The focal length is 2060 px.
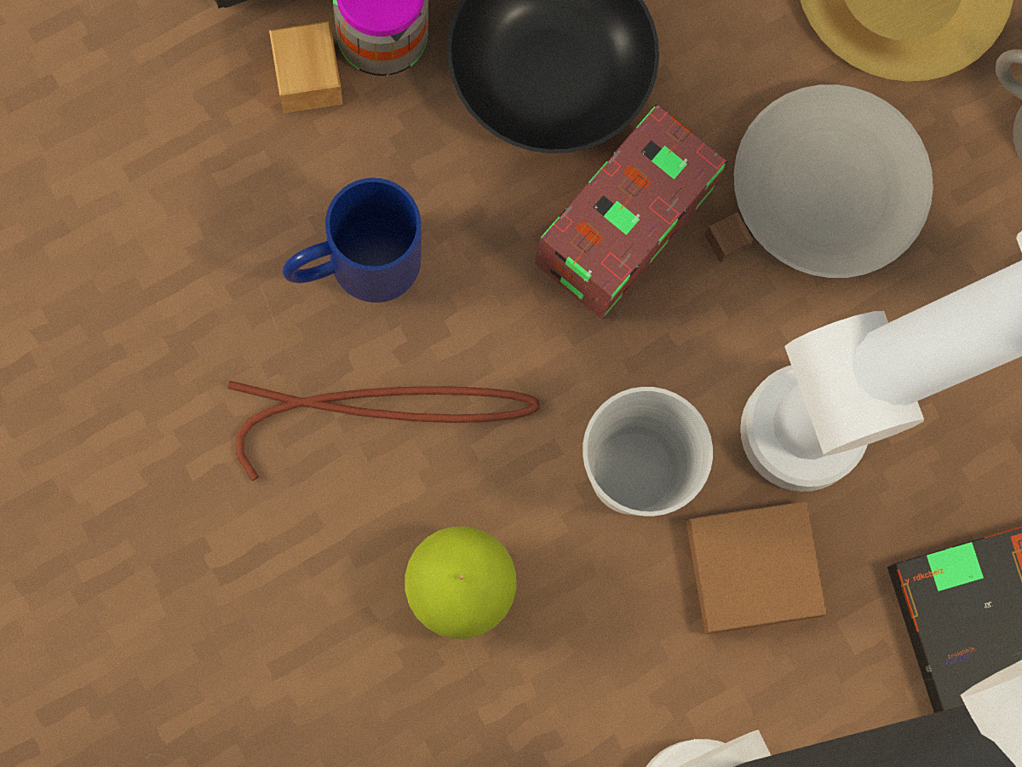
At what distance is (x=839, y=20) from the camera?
1572 mm

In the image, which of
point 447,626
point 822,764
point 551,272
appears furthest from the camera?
point 551,272

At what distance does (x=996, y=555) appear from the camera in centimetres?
148.2

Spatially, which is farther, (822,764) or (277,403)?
(277,403)

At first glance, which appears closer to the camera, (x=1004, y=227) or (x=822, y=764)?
(x=822, y=764)

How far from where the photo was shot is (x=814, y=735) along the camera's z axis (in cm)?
148.1

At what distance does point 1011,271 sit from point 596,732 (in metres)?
0.468

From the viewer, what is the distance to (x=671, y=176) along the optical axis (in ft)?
4.834

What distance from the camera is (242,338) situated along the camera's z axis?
4.975 ft

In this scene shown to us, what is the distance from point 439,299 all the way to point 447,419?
9.2cm

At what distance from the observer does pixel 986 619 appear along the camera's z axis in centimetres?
147.3

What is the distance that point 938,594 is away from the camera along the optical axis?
4.838ft

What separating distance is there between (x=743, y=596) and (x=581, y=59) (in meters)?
0.423

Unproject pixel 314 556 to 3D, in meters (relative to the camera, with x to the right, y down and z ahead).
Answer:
(-0.142, 0.125, 1.489)

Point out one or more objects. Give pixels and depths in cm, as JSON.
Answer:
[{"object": "box", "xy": [629, 211], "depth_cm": 146.7}]

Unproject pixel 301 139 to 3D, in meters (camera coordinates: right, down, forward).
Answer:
(-0.157, -0.183, 1.546)

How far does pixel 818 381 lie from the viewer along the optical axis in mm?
1312

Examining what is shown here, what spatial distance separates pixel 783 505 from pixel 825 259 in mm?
189
